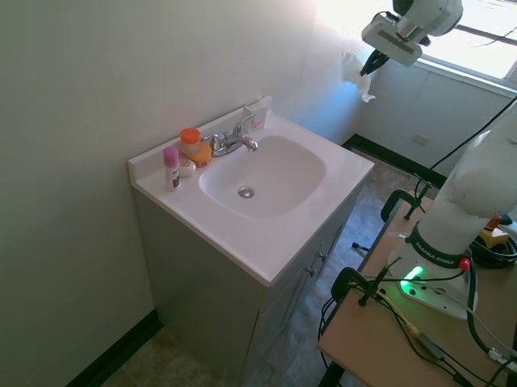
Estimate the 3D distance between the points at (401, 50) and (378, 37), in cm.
9.0
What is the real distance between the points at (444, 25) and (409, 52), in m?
0.192
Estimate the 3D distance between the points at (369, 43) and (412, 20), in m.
0.157
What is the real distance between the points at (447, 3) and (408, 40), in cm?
18.1
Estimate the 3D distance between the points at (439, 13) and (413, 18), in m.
0.056
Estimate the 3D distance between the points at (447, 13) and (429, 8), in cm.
4.5
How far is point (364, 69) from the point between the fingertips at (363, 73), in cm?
2.3
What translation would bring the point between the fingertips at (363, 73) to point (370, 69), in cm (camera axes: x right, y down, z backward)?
1.5, -0.3, 2.7
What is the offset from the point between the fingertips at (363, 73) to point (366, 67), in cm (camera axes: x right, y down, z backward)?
0.0, -0.9, 3.0
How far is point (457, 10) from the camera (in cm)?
75.4
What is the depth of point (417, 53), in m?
0.960
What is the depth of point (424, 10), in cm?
75.6
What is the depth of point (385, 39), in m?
0.929
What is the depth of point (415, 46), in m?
0.933
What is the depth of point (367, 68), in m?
1.018
